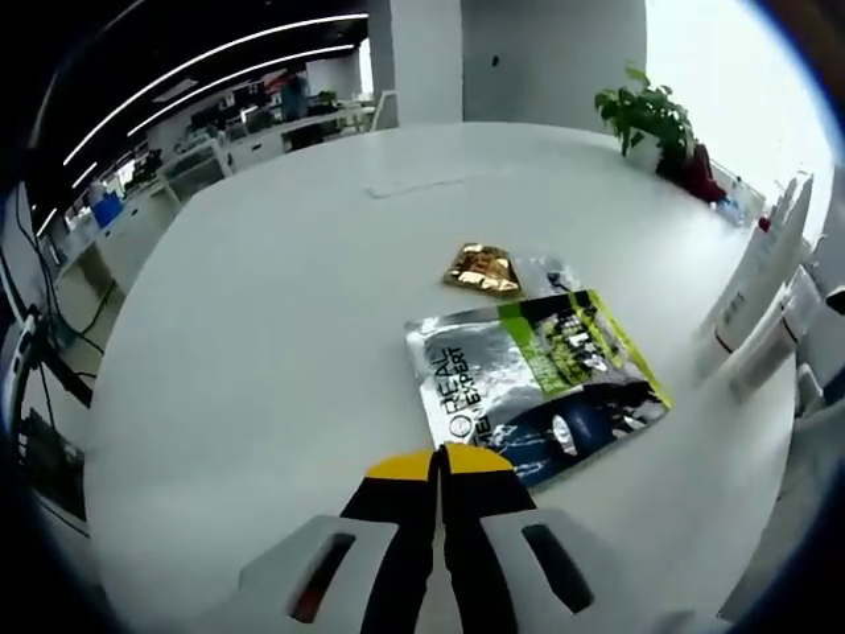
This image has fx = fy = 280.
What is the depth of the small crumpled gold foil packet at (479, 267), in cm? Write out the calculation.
Physical span ≈ 5.5 cm
Endpoints: (454, 261), (517, 276)
Span in the image = √((517 − 454)² + (276 − 261)²) = 65 px
Depth = focal length × physical span ÷ span in the image = 280 × 5.5 ÷ 65 = 23.7 cm
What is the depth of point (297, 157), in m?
0.622
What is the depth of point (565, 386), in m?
0.148
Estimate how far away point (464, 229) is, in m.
0.280
